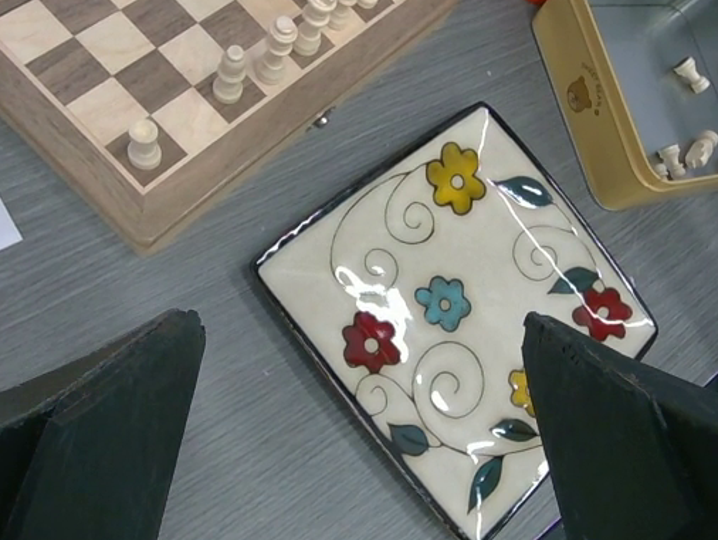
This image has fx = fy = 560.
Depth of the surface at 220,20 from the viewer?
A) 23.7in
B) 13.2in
B)
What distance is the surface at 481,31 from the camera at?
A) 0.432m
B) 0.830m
A)
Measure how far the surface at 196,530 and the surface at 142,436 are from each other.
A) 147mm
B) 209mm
B)
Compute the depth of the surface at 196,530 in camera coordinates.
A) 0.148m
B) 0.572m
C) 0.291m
C)
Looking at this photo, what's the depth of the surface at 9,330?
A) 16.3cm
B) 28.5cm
B)
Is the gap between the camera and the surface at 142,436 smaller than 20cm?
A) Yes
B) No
A)
